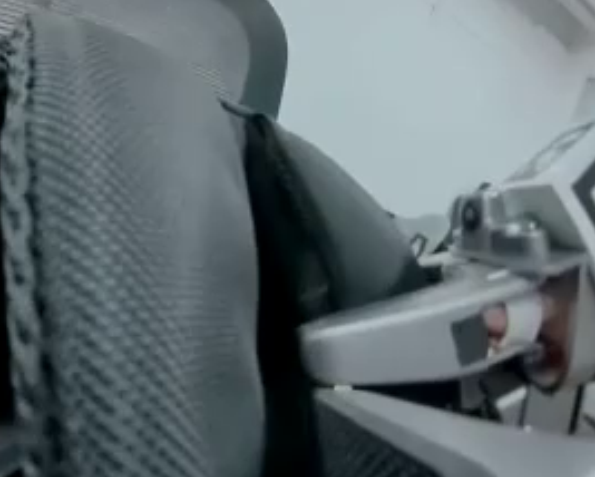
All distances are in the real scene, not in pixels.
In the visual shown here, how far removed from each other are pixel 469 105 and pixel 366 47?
0.942m

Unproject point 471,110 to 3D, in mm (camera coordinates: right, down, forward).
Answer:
(1396, -975, 2512)

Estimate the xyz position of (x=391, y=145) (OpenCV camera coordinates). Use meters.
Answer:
(0.711, -0.679, 2.497)

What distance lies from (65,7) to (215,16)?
6.37 inches

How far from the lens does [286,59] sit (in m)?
0.378

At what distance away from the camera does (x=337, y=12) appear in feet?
6.881

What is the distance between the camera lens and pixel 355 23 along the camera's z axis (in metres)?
2.145

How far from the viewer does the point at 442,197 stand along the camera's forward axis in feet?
8.921

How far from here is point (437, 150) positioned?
2.572 m

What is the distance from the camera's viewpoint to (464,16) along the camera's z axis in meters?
2.256

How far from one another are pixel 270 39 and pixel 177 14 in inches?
4.95

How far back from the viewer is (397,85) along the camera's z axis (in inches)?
92.49

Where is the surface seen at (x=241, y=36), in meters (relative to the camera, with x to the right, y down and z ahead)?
(-0.055, -0.230, 0.342)

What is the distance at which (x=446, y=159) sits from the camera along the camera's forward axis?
102.82 inches

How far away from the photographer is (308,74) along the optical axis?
87.23 inches
